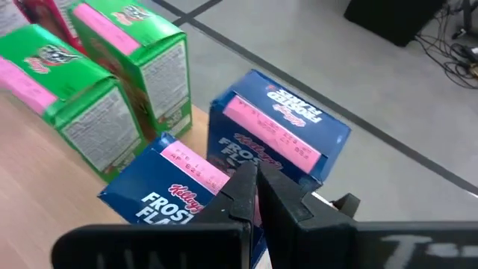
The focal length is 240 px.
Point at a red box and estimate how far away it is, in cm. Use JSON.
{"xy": [52, 15], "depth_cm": 21.2}
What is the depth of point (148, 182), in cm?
10.8
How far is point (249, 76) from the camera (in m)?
0.142
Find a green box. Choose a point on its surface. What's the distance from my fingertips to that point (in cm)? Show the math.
Where the fingertips would meet: pixel (260, 174), depth ≈ 10.9 cm
Green box: pixel (67, 88), depth ≈ 12.4 cm
Ahead = object depth - fingertip depth = 12.4 - 10.9 = 1.5 cm
Right of the fingertips ≈ -9.8 cm
Down from the fingertips ≈ -4.1 cm
Total distance = √(ahead² + right² + down²) = √(1.5² + (-9.8)² + (-4.1)²) = 10.7 cm
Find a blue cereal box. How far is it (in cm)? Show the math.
Pixel: (269, 128)
Opposite edges: (211, 103), (327, 174)
Span in the image = √((327 - 211)² + (174 - 103)²) = 136 px
Real span ≈ 7.1 cm
Distance = focal length · real span / span in the image = 240 · 7.1 / 136 = 12.5 cm
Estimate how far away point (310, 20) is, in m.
2.126
